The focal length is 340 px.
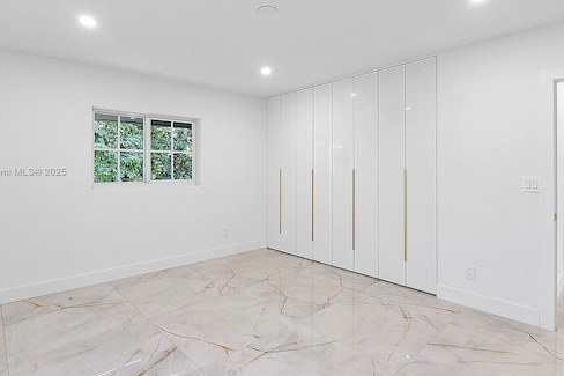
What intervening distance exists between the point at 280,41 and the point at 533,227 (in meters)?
2.70

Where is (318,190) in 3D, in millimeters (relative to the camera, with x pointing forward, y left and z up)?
(4698, -507, -27)

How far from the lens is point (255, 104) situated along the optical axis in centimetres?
534

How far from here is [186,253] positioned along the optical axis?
4652 mm

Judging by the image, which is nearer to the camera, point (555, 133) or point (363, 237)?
point (555, 133)

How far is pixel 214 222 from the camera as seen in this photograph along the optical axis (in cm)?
495

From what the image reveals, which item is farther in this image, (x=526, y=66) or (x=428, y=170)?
(x=428, y=170)

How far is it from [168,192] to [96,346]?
2.21 m

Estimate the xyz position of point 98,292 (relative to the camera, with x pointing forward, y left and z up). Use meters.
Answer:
(3.65, 1.93, -1.09)

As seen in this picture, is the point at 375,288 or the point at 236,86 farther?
the point at 236,86

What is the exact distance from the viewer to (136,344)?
258 cm

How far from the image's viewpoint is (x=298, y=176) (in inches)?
196

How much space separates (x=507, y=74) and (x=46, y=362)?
416 cm

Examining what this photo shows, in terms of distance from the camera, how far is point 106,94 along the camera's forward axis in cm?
390

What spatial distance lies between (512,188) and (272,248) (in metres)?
3.51

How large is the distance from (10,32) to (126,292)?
2.63m

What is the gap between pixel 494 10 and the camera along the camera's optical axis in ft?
7.91

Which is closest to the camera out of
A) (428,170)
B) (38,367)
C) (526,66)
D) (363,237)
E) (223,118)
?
(38,367)

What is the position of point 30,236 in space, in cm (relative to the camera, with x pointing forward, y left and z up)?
(348, 253, -48)

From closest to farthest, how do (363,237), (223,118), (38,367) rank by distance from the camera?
1. (38,367)
2. (363,237)
3. (223,118)

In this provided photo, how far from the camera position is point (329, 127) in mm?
4484

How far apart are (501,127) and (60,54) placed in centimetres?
430

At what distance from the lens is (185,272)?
430cm
